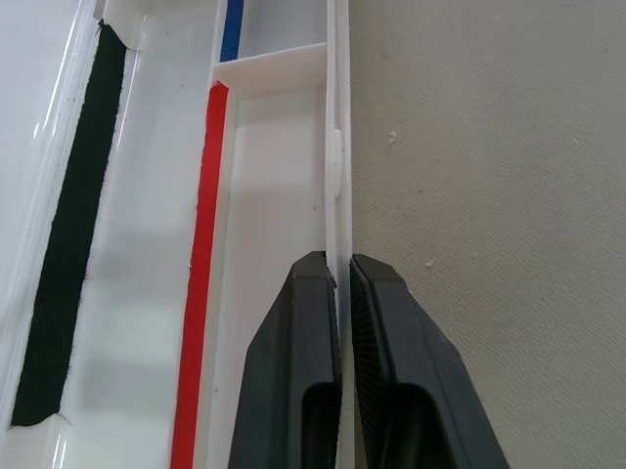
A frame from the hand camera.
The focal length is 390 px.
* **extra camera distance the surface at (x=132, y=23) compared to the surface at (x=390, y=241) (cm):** 3
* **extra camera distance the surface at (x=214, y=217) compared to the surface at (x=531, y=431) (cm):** 3
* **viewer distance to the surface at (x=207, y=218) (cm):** 12
